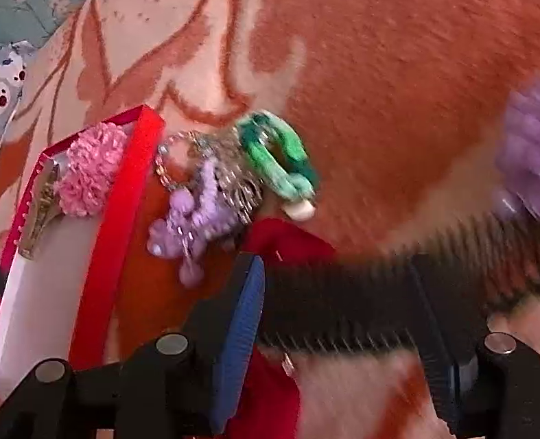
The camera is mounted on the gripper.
[INFO] camera depth of the point at (372, 29) (cm): 25.2
[INFO] the point at (48, 270) depth (from camera) (cm): 38.3
[INFO] the lilac scrunchie at (189, 220) depth (cm): 28.0
[INFO] the pink flower scrunchie depth (cm): 34.9
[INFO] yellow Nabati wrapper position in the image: not in the image
